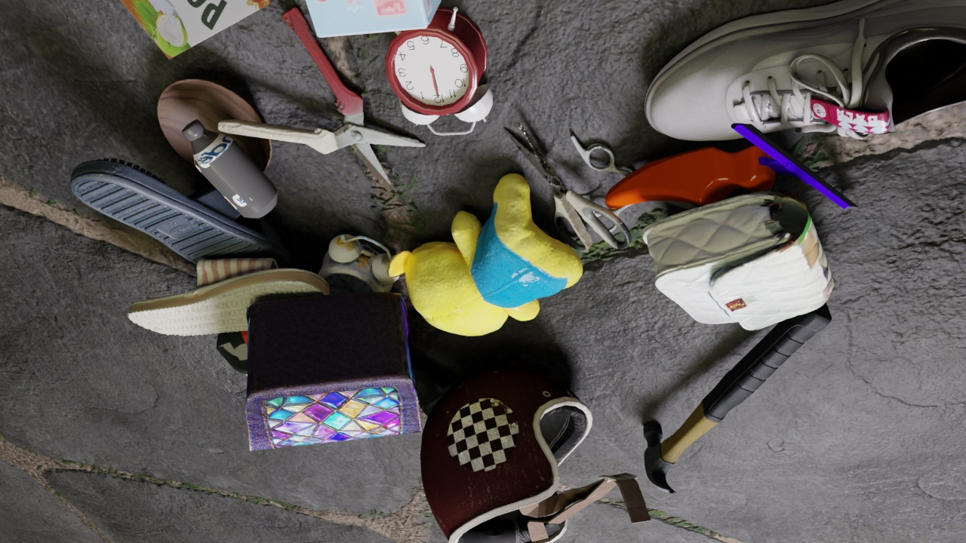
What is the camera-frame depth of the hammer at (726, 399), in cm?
80.6
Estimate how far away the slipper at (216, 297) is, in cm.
81.2
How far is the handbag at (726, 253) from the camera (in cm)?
63.5
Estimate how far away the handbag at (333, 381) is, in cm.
81.3
